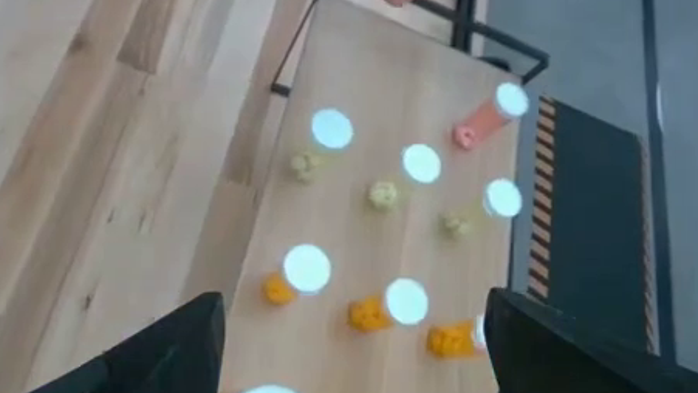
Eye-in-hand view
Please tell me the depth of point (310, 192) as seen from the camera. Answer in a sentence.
It's about 351 mm away.
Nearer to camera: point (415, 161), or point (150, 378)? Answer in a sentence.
Point (150, 378) sits closer.
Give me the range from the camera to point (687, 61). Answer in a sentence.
It's about 2553 mm away.
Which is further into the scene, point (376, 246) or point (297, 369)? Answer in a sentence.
Point (376, 246) is more distant.
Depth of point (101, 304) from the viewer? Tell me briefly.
Looks like 405 mm.
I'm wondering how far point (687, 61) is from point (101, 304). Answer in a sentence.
My estimate is 2912 mm.
